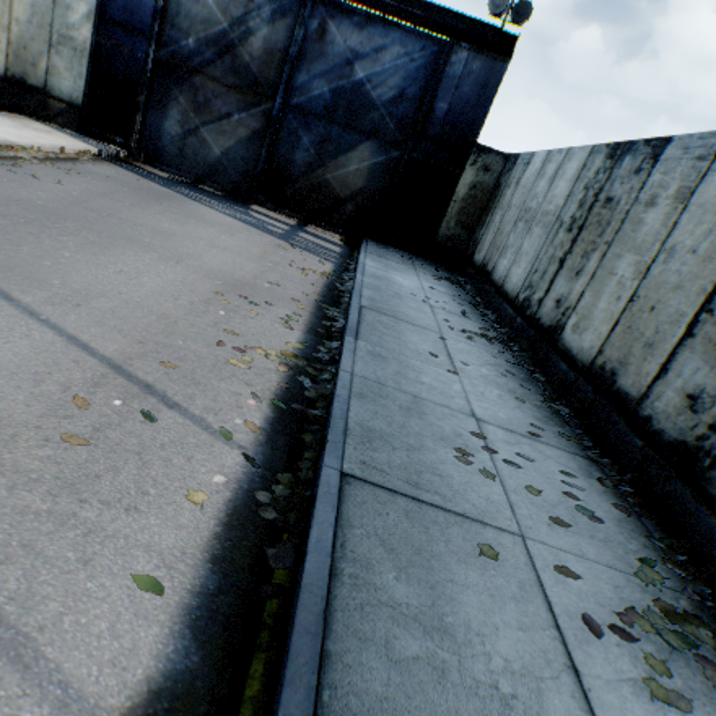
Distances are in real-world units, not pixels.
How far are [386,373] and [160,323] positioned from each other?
2460 mm

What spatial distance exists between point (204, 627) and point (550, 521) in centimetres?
278

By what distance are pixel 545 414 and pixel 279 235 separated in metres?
8.08

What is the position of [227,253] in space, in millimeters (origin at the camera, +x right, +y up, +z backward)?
(-2324, 1826, -8970)

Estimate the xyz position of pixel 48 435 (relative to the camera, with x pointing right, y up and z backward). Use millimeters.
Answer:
(-1944, -484, -3064)

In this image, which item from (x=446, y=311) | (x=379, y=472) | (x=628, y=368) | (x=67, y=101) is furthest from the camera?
(x=67, y=101)

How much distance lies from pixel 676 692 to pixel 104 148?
52.8ft

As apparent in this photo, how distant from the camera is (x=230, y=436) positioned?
382 centimetres

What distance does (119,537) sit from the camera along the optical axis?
2579 millimetres

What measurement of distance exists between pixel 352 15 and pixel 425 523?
14.8 m

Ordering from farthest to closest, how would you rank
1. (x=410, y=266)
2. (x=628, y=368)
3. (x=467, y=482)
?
(x=410, y=266) → (x=628, y=368) → (x=467, y=482)

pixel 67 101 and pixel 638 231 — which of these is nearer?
pixel 638 231

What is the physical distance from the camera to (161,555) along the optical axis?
8.48 ft

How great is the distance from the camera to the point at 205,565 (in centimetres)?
264

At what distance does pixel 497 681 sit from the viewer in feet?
8.08

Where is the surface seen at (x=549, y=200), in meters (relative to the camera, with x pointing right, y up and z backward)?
(3.60, 3.00, -10.52)

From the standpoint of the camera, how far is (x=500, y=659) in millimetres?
2593

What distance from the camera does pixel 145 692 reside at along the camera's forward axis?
1.95 meters

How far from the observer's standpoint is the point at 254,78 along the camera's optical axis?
48.1 ft

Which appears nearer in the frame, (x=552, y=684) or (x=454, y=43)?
(x=552, y=684)

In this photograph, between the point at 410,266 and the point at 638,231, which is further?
the point at 410,266

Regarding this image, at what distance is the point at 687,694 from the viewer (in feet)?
9.52

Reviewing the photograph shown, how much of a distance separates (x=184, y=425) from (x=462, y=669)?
2387 millimetres
